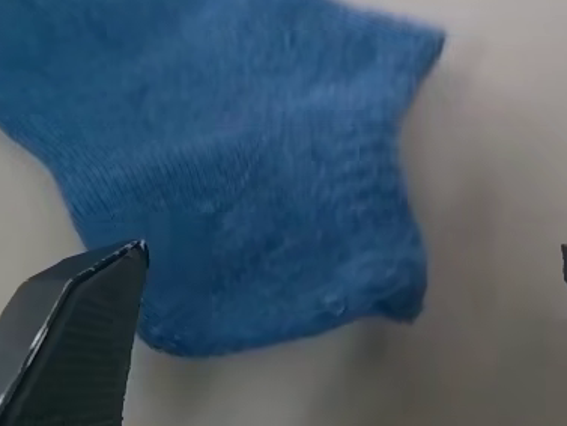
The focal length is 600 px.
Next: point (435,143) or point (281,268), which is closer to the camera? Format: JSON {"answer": "point (281,268)"}
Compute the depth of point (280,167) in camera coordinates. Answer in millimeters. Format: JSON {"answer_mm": 116}
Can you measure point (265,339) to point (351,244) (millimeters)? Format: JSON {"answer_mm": 22}
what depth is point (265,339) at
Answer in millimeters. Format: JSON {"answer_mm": 105}
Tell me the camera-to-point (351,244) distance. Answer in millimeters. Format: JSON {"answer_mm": 103}
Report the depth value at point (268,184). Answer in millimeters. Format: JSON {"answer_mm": 115}
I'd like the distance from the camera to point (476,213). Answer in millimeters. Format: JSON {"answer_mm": 114}
